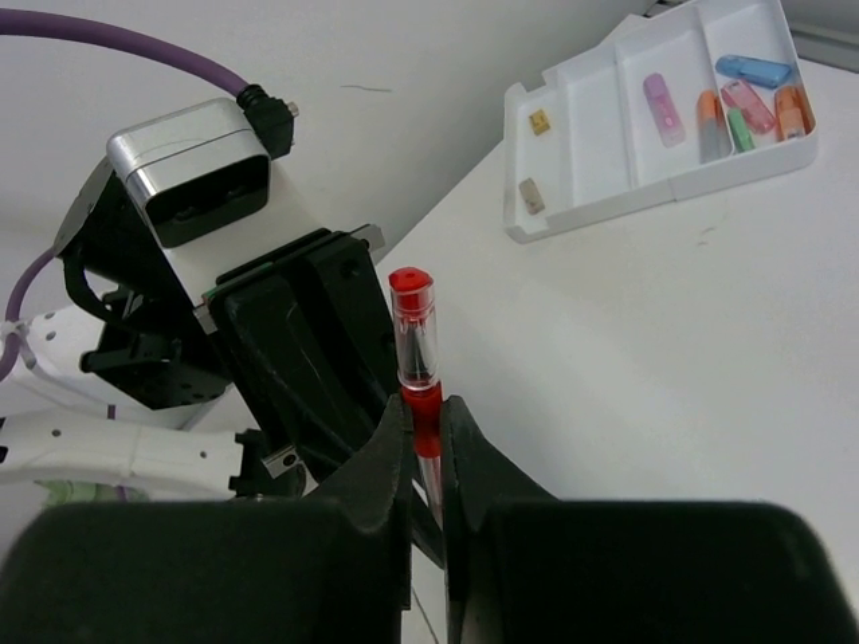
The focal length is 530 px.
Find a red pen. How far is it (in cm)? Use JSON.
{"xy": [412, 295], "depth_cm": 11.8}
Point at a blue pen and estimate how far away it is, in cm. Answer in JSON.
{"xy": [771, 74], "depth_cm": 57.0}
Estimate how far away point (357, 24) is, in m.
0.679
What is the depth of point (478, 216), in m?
0.741
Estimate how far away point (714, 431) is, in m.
0.462
